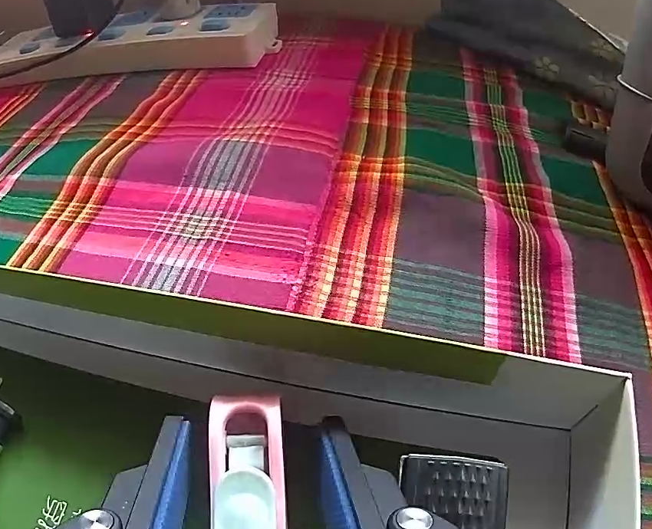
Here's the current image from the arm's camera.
(1) Which lies at the greater depth: the point at (137, 331) or the black ribbed block near (456, 493)? Tell me briefly.
Solution: The point at (137, 331) is further away.
(2) what is distance of the pink oblong case near (248, 489) to the camera
Tell me briefly.
Solution: 9.7 cm.
(3) Is the point at (345, 79) in front of the point at (75, 215), as seen from the camera?
Solution: nope
